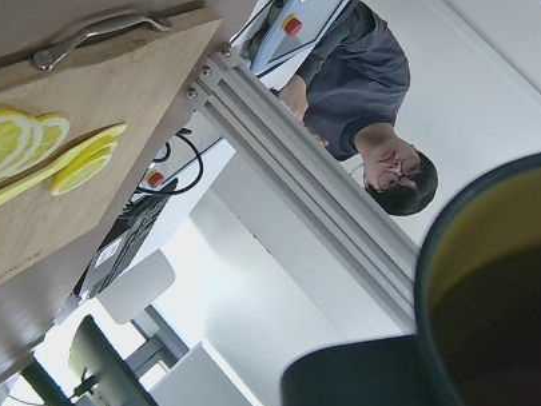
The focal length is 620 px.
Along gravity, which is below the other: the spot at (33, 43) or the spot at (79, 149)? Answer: the spot at (33, 43)
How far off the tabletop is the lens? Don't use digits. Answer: nineteen centimetres
